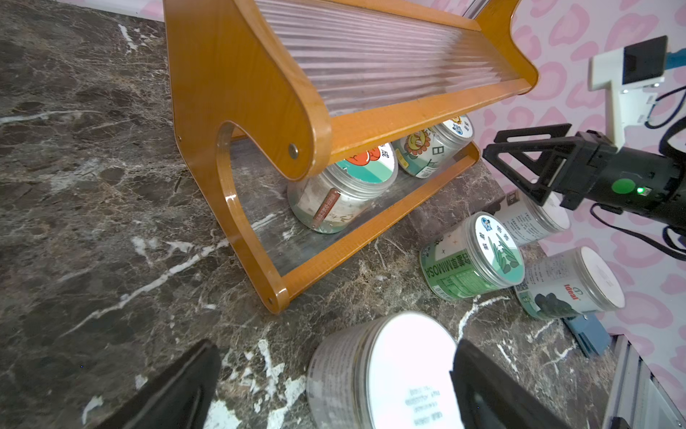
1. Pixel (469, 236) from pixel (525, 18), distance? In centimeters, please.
57.3 cm
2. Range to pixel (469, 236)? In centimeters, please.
27.8 cm
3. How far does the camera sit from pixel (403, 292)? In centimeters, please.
30.2 cm
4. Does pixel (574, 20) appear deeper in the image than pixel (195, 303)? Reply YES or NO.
YES
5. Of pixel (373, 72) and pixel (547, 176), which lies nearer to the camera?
pixel (373, 72)
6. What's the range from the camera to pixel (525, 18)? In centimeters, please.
55.3 cm
